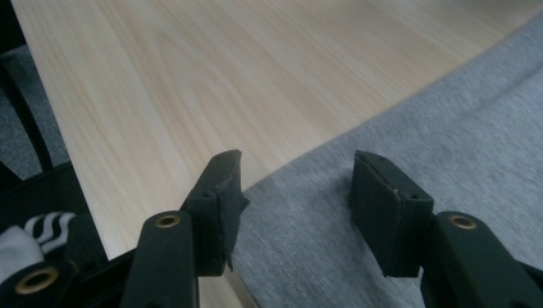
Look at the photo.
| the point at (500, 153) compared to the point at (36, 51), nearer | The point at (500, 153). |
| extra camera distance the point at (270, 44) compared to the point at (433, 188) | 2.5 inches. |
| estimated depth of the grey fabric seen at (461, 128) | 4.7 inches. |
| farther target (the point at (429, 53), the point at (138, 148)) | The point at (429, 53). |
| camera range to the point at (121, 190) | 4.8 inches. |
